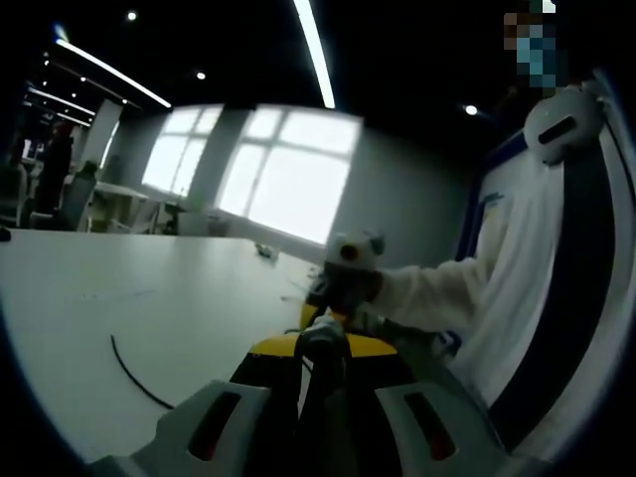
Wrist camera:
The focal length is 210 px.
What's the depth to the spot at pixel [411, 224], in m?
about 2.279 m

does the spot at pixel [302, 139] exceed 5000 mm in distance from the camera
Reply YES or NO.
NO

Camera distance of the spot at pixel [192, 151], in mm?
about 2733 mm

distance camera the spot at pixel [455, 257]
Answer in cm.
about 213.5 cm

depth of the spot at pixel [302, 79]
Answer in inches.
about 84.8 in

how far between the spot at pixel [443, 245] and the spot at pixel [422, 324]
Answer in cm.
about 225.8 cm

